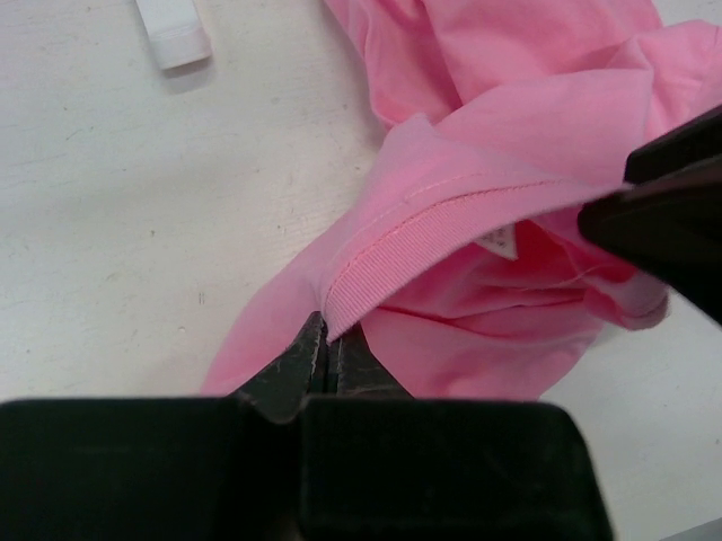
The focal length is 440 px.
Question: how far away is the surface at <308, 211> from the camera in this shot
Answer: ~25.3 centimeters

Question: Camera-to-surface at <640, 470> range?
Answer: ~25.4 centimeters

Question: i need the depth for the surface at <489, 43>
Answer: ~23.9 centimeters

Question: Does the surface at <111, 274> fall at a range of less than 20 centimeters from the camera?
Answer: no

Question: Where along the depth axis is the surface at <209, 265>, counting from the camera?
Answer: ~24.5 centimeters

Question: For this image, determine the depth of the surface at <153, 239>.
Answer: ~24.4 centimeters

